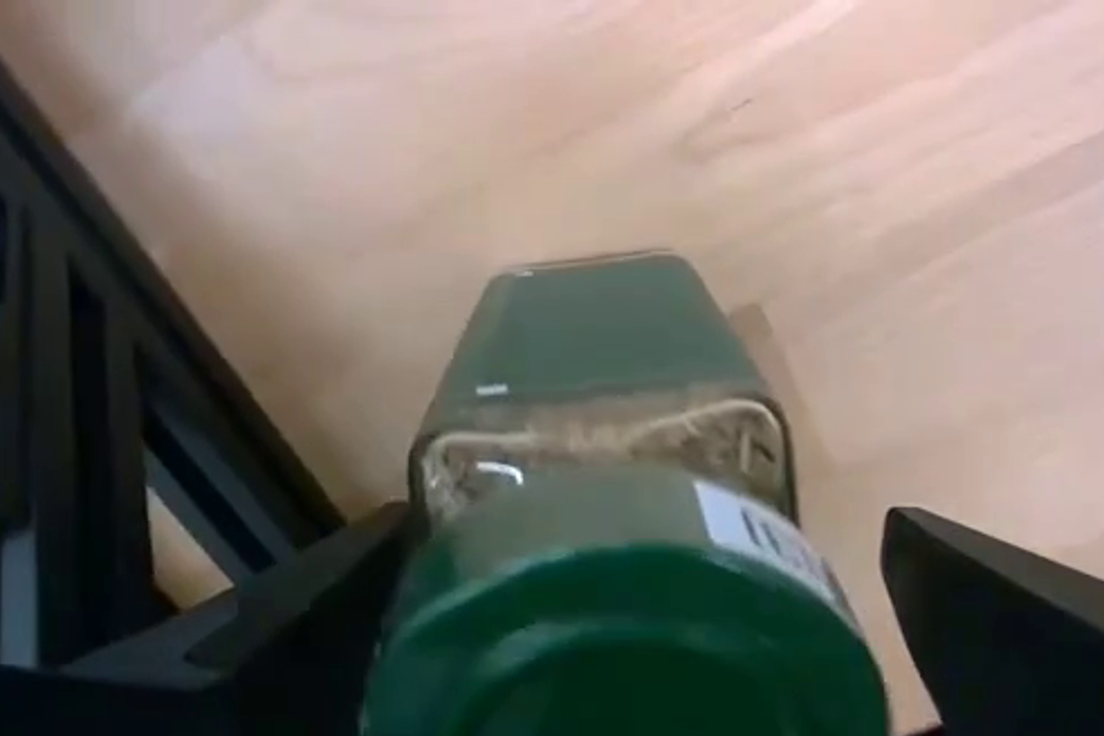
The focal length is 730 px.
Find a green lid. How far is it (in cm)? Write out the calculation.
Position in the image: (629, 674)
Edge pixels: (384, 649), (865, 649)
Size in the image = 865 - 384 = 481 px
Real size ≈ 3.6 cm
Depth = focal length · real size / size in the image = 730 · 3.6 / 481 = 5.5 cm
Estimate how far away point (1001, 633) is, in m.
0.079
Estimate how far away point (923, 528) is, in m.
0.095
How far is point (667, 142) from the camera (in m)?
0.144
